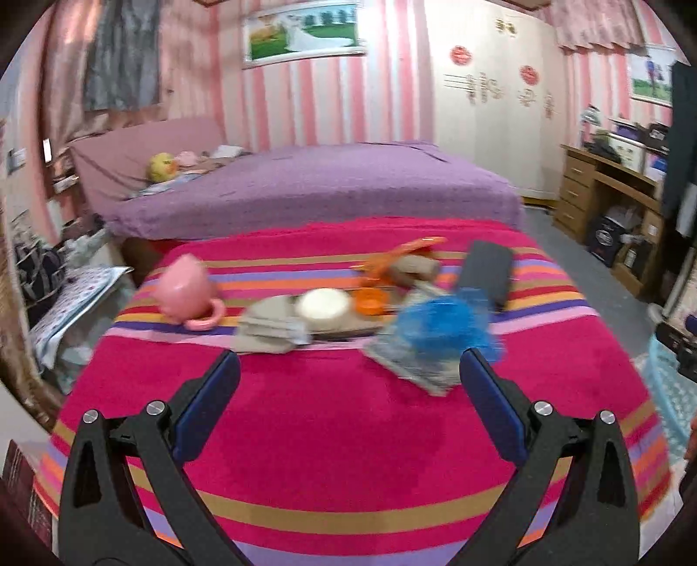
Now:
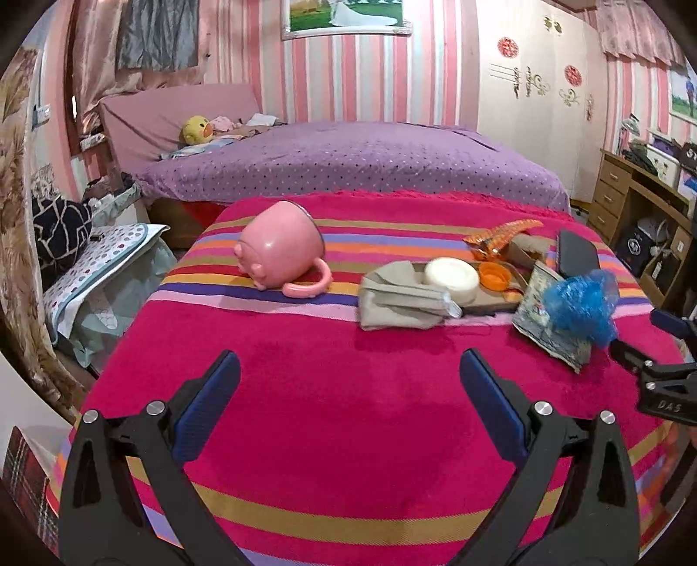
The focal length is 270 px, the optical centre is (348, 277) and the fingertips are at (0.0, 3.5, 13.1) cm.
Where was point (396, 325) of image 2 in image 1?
[256, 351]
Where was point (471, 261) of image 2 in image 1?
[353, 287]
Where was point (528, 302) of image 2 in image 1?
[395, 325]
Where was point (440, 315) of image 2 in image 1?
[291, 342]
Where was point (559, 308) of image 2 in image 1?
[411, 331]
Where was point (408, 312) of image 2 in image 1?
[269, 340]
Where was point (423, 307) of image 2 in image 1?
[277, 336]
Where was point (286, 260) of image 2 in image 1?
[187, 302]
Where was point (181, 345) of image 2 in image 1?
[120, 371]
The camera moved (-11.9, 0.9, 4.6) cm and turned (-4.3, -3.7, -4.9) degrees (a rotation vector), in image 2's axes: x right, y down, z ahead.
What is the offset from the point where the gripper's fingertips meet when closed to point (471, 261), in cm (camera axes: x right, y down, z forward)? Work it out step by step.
In image 1: (353, 287)
Lens distortion: too large to triangulate
Depth: about 29.9 cm
Right of the camera: about 14.7 cm
Down from the camera: about -2.0 cm
From the fingertips = (right, down, depth) - fingertips = (14.7, -2.0, 29.9) - (0.0, 3.5, 13.1) = (14.7, -5.5, 16.8) cm
Between the fingers? no
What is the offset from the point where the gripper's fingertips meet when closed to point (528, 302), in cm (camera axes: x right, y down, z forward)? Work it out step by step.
In image 1: (395, 325)
Lens distortion: too large to triangulate
Depth: about 22.4 cm
Right of the camera: about 17.8 cm
Down from the camera: about 2.5 cm
From the fingertips = (right, down, depth) - fingertips = (17.8, 2.5, 22.4) - (0.0, 3.5, 13.1) = (17.8, -1.0, 9.3) cm
Between the fingers? no
